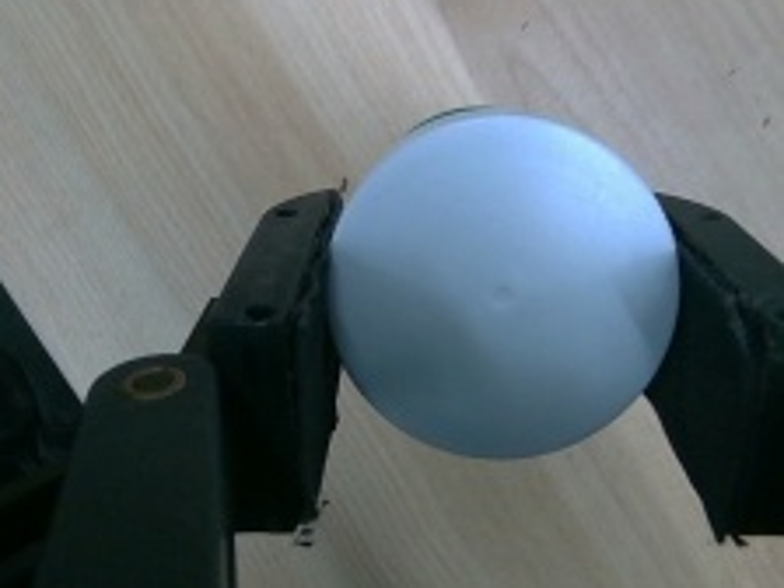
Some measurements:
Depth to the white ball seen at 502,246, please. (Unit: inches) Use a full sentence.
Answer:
The white ball seen at 502,246 is at a depth of 3.3 inches.
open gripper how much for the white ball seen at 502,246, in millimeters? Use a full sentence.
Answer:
The span of the white ball seen at 502,246 from edge to edge is 40 millimeters.
